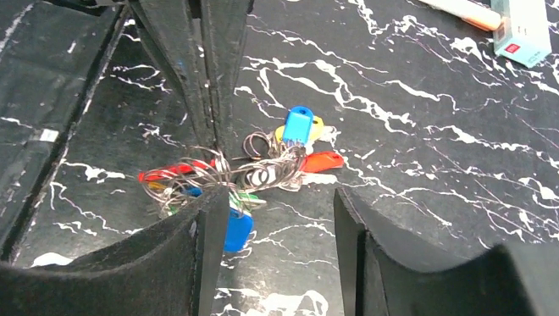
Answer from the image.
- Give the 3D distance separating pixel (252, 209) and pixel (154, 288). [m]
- 0.227 m
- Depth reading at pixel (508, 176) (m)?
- 0.367 m
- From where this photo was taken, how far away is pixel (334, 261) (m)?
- 0.294 m
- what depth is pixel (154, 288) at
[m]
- 0.066 m
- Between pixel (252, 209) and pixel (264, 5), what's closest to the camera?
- pixel (252, 209)
